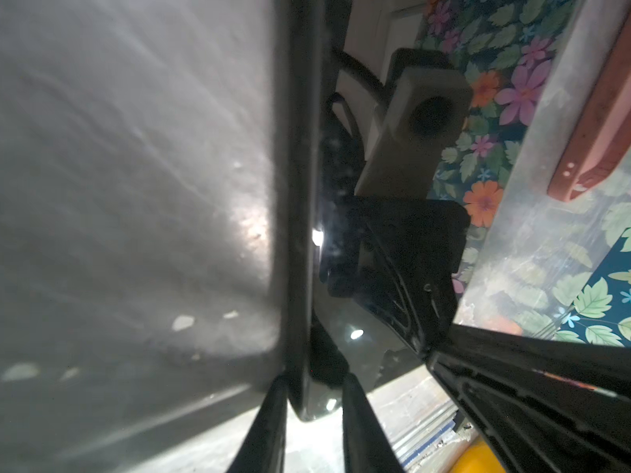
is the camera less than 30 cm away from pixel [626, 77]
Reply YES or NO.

YES

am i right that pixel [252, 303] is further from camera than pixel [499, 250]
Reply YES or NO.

NO

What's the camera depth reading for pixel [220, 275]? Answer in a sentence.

The depth of pixel [220, 275] is 6.1 cm.

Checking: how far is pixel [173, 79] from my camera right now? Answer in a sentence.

From the viewpoint of this photo, pixel [173, 79] is 4.1 cm away.

